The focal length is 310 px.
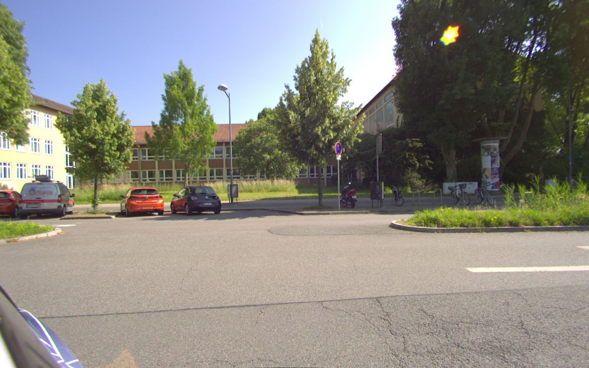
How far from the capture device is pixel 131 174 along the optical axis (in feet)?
191

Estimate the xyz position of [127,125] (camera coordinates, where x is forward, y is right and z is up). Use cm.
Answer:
(1667, -883, 305)

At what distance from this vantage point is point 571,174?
76.5 ft

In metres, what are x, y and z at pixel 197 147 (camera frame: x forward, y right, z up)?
(32.24, -9.73, 3.66)

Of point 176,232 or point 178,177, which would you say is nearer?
point 176,232

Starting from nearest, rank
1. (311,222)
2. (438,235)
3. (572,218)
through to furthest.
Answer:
(438,235), (572,218), (311,222)

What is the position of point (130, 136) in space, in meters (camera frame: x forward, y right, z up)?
(16.91, -8.81, 2.52)

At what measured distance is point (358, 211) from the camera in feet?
46.7

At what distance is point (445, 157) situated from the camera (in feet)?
82.1

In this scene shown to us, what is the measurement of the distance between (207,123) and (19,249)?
28182 mm

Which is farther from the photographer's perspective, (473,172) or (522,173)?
(522,173)

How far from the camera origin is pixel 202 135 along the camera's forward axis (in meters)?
34.8

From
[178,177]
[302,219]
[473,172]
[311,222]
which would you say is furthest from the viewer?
[178,177]

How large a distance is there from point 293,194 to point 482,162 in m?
15.8

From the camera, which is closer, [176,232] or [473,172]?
[176,232]

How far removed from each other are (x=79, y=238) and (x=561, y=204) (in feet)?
43.3

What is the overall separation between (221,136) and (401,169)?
37353 millimetres

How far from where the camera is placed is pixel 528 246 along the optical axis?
19.5 feet

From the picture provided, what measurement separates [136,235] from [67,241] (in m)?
1.54

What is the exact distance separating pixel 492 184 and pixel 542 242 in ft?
64.6

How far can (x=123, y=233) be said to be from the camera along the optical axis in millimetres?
8767

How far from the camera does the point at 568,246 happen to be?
19.6 ft

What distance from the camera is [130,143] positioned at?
16.8 meters
